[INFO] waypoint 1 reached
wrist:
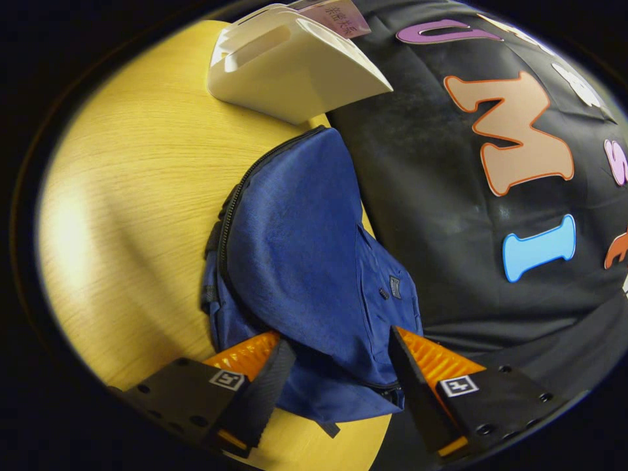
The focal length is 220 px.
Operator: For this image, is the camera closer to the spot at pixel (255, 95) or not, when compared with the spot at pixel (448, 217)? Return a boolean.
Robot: true
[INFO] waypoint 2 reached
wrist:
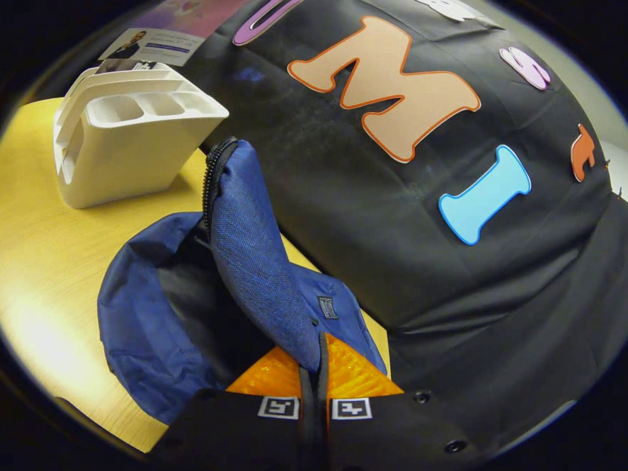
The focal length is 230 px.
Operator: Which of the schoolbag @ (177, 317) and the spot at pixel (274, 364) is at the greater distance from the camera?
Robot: the schoolbag @ (177, 317)
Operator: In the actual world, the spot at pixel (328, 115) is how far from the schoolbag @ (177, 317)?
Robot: 49.6 centimetres
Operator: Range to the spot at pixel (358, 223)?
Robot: 53.7 centimetres
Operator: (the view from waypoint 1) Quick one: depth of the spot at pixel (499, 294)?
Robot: 43.3 centimetres
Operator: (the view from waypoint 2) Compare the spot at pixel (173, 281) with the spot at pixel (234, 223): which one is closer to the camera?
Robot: the spot at pixel (234, 223)
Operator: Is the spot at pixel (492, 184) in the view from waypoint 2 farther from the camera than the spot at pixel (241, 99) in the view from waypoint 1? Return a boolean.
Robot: true
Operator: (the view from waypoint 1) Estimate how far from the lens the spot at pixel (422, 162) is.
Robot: 44.3 centimetres
